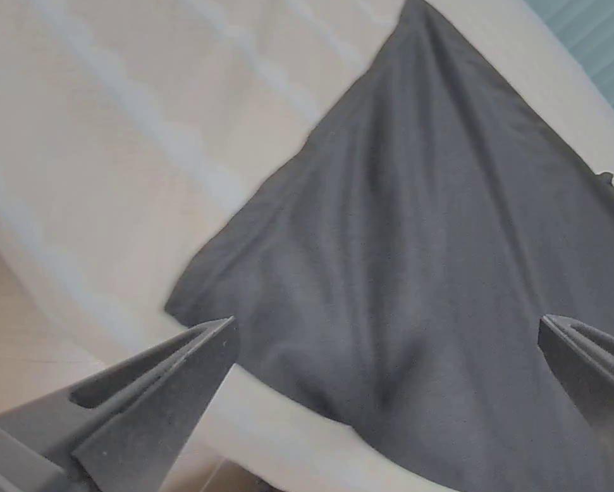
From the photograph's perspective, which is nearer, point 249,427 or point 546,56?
point 249,427

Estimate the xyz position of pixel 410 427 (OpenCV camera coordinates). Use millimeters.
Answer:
(44, 89, 147)

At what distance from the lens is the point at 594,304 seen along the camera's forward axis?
0.821ft

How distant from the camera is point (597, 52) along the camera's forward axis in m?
0.94

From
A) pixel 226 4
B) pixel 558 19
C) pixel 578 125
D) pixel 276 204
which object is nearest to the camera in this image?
pixel 276 204

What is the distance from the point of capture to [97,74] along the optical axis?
13.7cm

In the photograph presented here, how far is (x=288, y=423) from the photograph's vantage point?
13.7 centimetres

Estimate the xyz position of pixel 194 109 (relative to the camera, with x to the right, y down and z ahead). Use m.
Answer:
(-0.059, -0.065, 0.155)

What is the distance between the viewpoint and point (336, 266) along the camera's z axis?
158mm

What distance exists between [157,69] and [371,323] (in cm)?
16.4

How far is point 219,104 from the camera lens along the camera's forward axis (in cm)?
16.2

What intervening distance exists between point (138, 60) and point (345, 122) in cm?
12.1

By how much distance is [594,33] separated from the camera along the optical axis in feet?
2.92

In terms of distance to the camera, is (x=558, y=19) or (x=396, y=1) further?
(x=558, y=19)

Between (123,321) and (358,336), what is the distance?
3.84 inches

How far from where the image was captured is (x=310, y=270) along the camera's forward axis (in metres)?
0.15

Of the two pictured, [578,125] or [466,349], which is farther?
[578,125]

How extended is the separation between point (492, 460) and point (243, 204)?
19.1 cm

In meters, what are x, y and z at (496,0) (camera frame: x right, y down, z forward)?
(0.424, -0.563, 0.534)

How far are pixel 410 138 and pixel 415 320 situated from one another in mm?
118

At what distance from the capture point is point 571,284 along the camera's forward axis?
9.46 inches

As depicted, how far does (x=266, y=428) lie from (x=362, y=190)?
0.405ft

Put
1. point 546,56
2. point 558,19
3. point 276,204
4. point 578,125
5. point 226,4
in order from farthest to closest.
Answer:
point 558,19
point 546,56
point 578,125
point 226,4
point 276,204
